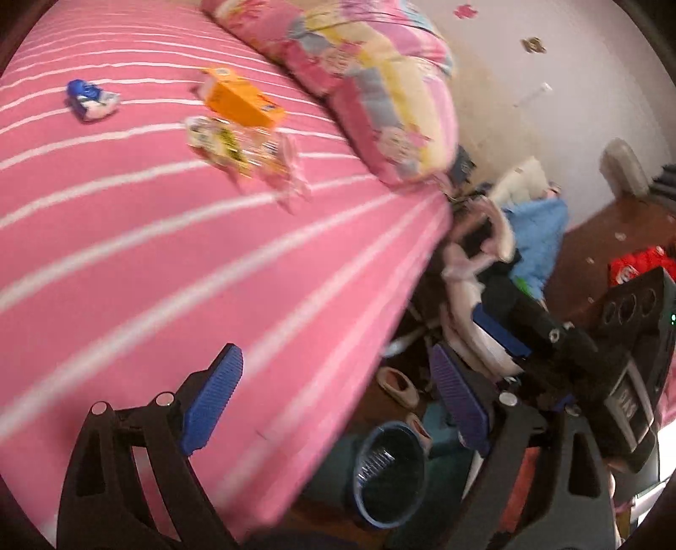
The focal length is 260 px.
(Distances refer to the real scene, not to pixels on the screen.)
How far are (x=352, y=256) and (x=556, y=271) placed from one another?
144.2 centimetres

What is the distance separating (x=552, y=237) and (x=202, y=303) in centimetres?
146.0

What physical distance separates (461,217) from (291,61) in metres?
0.965

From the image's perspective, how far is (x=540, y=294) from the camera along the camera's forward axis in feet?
3.241

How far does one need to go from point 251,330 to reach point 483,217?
3.415 feet

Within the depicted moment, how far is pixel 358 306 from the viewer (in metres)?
0.321

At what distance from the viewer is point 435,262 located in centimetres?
103.5

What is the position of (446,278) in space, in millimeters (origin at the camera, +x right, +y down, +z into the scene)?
(380, 10, 841)

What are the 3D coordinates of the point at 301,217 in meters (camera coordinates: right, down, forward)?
(-0.043, -0.071, 0.311)

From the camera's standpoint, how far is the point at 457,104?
1.299 m

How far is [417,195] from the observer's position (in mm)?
762

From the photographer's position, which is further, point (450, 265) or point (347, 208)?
point (450, 265)

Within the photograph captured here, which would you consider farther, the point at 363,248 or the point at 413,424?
the point at 413,424

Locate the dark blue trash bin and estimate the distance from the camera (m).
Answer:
(390, 474), 0.544 m

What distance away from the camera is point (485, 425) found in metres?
0.062

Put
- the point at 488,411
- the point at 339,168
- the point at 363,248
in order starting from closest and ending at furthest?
the point at 488,411
the point at 363,248
the point at 339,168

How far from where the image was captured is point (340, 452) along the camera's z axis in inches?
18.21

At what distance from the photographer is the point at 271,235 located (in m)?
0.261
